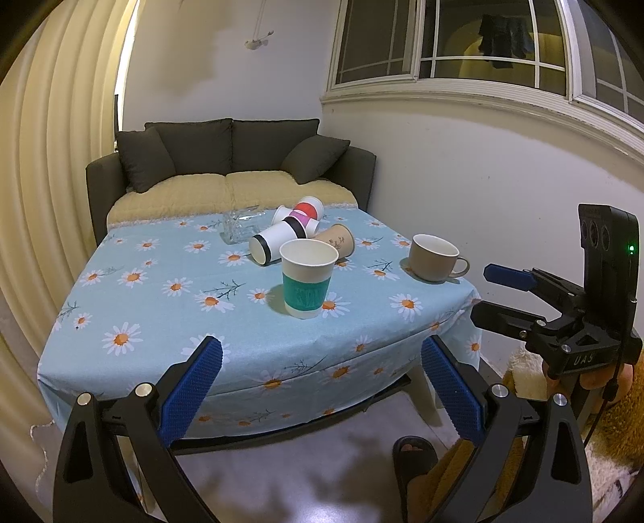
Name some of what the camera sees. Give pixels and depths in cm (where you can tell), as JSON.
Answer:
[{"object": "teal band", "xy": [307, 282]}, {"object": "beige mug", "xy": [434, 264], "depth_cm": 43.6}, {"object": "dark sofa", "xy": [225, 177]}, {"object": "brown cup", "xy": [336, 239]}, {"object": "black-banded white cup", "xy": [277, 242]}, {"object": "glass", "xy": [240, 229]}]

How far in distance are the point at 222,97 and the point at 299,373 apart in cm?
164.3

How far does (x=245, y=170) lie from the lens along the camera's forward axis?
138.1cm

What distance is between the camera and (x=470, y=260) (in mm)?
777

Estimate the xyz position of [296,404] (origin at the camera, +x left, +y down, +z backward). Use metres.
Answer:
(0.044, 0.220, -0.360)

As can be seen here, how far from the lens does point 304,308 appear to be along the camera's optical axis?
0.329 m

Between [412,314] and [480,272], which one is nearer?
[412,314]

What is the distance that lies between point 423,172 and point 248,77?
4.156 feet

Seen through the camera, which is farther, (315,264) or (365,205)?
(365,205)

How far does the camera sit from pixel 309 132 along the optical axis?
1371 millimetres

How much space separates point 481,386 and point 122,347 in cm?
36.0

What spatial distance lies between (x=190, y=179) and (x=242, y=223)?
0.862 m

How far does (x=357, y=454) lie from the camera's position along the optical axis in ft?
1.684

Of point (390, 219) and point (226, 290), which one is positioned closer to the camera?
point (226, 290)

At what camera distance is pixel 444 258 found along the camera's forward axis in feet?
1.390

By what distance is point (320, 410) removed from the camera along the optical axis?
0.421m

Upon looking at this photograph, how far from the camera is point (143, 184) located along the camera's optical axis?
0.864 metres

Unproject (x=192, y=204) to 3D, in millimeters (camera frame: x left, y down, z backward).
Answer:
(527, -262, -883)
